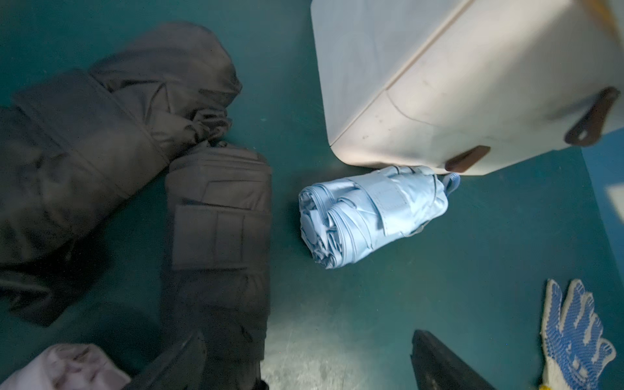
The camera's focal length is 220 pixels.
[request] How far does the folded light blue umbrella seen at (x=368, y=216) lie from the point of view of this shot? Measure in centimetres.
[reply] 15.2 cm.
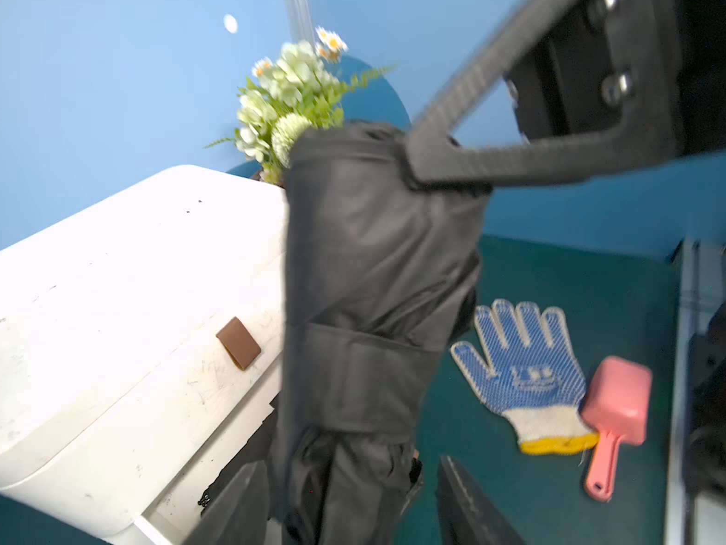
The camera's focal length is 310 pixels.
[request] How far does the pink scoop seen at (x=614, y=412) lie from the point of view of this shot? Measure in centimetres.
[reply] 30.1 cm.
